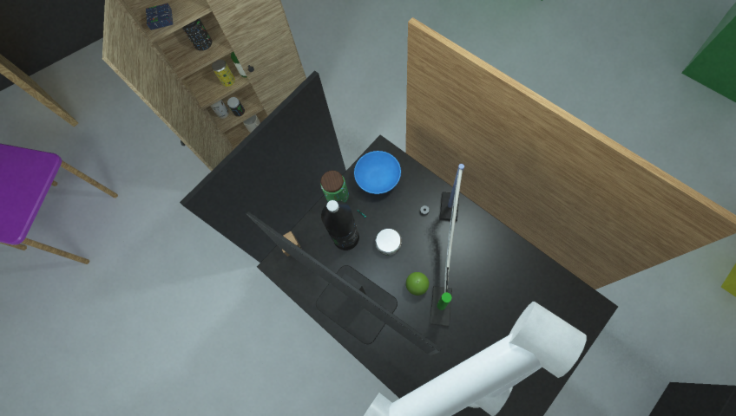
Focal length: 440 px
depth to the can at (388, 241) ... 4.7 ft
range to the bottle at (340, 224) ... 4.0 ft
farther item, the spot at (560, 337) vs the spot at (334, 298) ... the spot at (334, 298)
